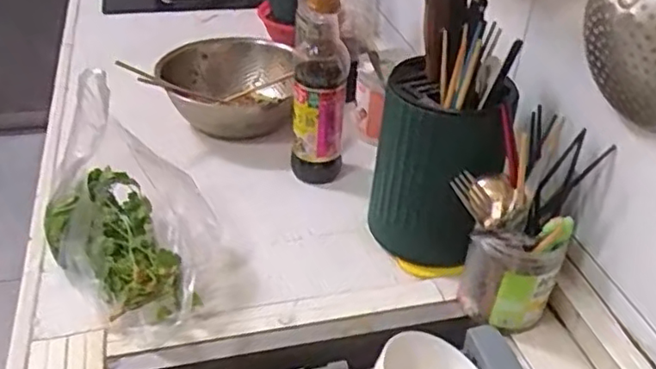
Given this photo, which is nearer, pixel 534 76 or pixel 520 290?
pixel 520 290

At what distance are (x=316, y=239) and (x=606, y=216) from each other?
332 millimetres

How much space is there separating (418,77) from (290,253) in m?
0.258

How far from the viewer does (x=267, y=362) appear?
2.147ft

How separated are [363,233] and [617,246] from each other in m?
0.294

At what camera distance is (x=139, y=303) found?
658 millimetres

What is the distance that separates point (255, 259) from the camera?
74.2cm

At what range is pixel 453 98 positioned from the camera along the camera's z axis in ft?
2.126

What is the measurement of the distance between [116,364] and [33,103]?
1.860 meters

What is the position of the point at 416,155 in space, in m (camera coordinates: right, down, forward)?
(0.099, -0.032, 0.705)

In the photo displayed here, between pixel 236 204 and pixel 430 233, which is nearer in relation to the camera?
pixel 430 233

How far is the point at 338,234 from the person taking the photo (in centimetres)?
79.1

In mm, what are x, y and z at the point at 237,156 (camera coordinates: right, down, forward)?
(-143, -44, 987)

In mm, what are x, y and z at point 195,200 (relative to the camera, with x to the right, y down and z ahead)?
(-146, 18, 695)

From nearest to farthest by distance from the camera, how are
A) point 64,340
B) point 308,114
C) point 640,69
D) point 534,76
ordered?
point 640,69 → point 64,340 → point 534,76 → point 308,114

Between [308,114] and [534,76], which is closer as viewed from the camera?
[534,76]

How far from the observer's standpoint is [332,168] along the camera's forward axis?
89.7 cm

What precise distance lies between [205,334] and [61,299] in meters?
0.171

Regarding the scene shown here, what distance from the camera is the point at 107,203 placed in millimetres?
756

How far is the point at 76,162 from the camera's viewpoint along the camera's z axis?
67.7 centimetres

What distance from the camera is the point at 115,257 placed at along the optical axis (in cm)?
70.7

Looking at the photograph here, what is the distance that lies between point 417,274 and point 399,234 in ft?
0.173

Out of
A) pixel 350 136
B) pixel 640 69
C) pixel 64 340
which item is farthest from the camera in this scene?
pixel 350 136
